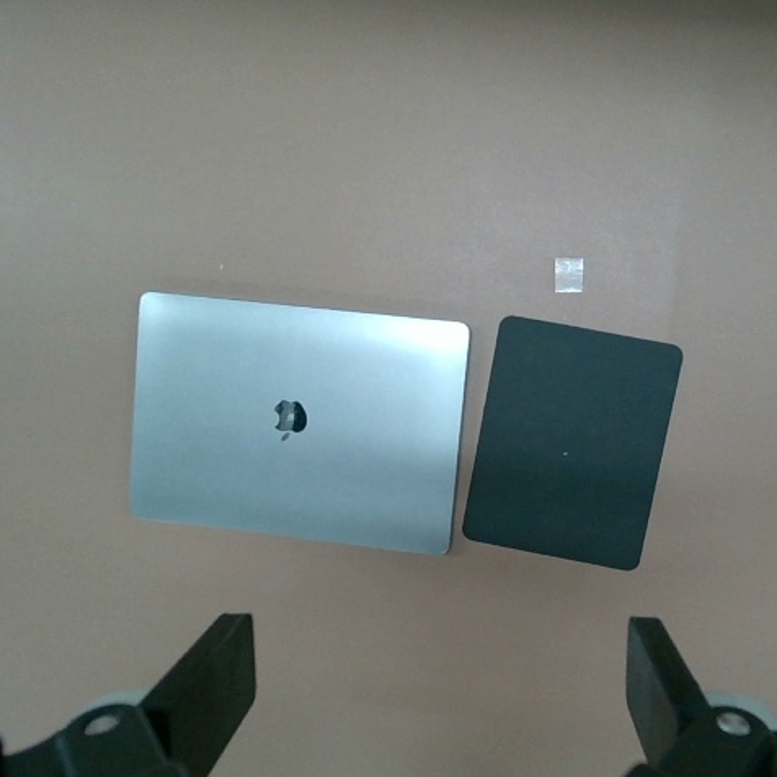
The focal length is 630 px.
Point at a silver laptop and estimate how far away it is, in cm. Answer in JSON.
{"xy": [301, 421], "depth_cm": 56.7}
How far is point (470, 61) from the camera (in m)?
0.543
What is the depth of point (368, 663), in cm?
59.5
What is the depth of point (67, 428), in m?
0.596
